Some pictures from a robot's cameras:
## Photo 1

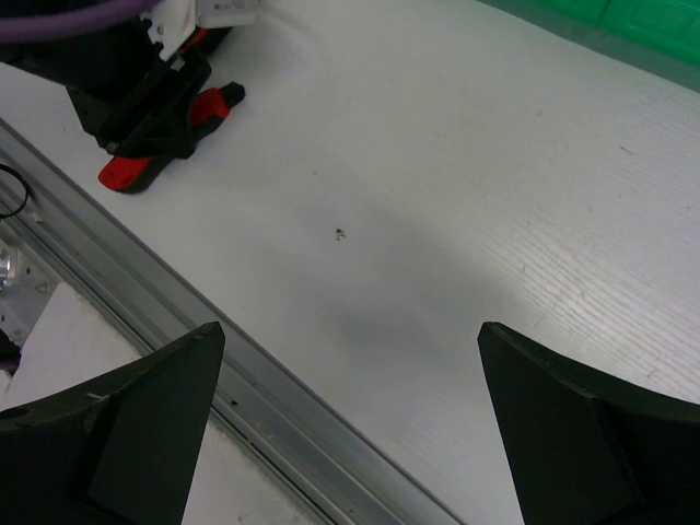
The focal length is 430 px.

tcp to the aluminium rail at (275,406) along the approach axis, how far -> 2.7 inches
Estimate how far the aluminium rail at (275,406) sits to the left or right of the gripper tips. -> 2.5 inches left
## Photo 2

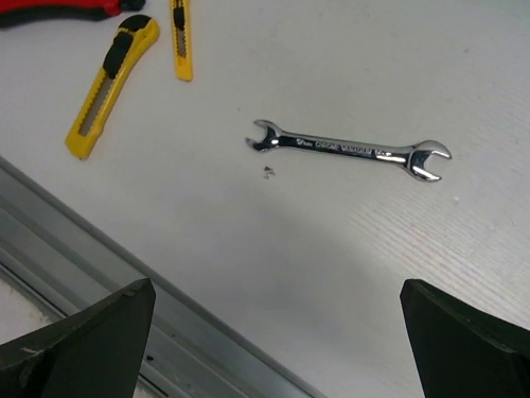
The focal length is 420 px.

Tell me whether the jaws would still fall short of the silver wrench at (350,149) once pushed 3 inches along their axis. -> yes
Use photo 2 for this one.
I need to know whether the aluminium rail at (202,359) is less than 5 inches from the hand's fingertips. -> no
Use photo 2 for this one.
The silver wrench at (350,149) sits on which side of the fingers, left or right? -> right
